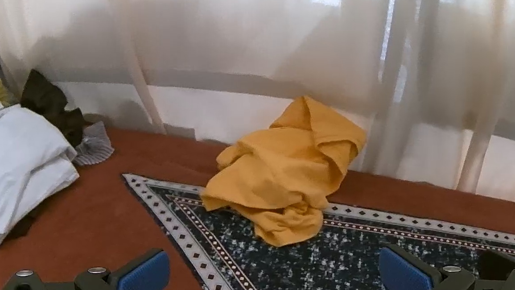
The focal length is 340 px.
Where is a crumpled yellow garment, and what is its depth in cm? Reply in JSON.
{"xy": [285, 175], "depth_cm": 48.2}
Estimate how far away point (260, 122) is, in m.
0.63
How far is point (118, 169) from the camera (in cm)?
59.0
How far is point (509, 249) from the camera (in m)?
0.46
